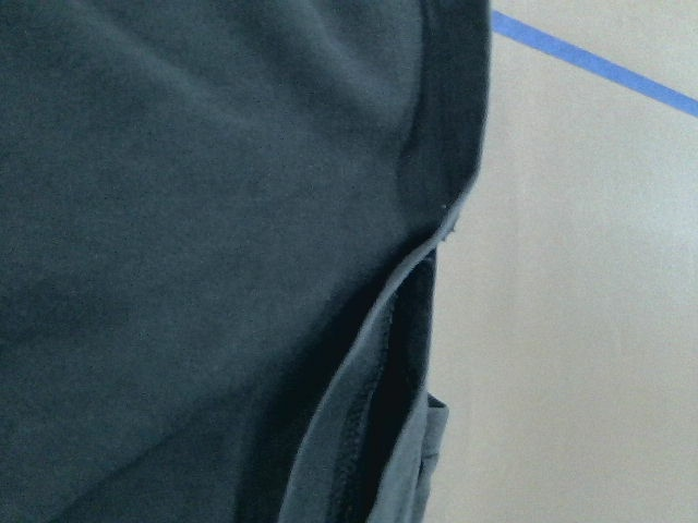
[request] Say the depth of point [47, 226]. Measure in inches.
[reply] 5.1 inches
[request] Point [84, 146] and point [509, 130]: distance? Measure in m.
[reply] 0.169 meters
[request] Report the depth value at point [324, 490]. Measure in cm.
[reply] 16.1 centimeters
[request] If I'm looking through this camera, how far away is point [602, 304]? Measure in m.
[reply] 0.241 meters
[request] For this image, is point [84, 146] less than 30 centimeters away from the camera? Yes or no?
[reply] yes
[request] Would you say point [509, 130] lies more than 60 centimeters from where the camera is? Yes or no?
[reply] no
